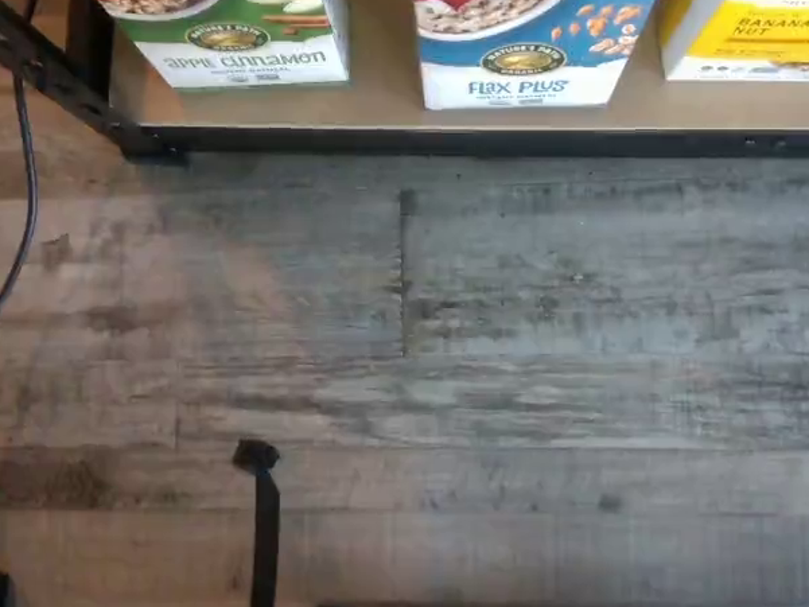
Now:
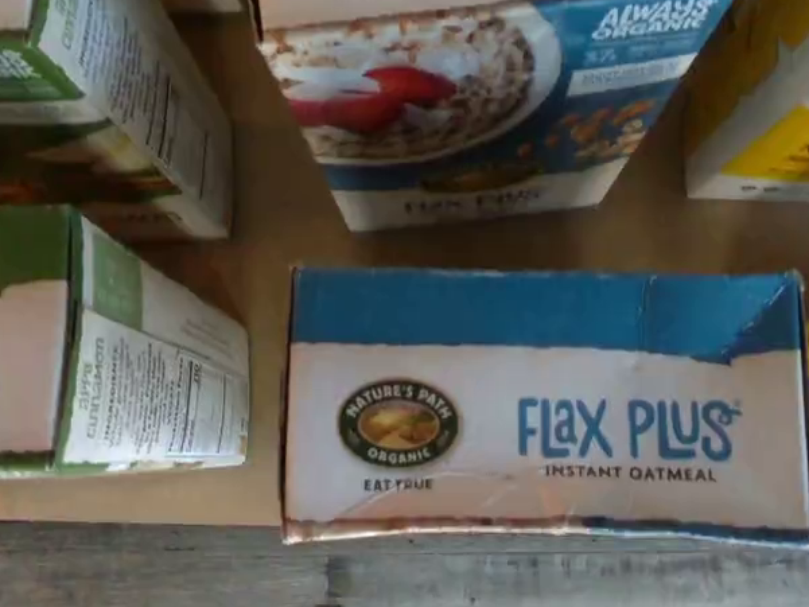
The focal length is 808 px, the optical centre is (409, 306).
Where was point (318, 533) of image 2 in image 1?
out of view
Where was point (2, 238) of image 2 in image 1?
out of view
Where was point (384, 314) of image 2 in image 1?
out of view
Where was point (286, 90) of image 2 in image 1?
out of view
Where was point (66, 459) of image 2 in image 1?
out of view
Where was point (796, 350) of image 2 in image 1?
out of view
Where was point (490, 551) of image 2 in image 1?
[516, 183]
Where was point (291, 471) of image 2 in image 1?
out of view
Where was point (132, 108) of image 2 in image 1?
out of view
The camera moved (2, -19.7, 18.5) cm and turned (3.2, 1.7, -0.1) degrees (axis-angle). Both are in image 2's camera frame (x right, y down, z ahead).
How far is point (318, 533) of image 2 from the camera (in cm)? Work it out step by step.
Match in image 1: out of view, so can't triangulate
Depth ≈ 18.8 cm
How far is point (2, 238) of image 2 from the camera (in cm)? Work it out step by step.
Match in image 1: out of view, so can't triangulate
Depth ≈ 20.2 cm
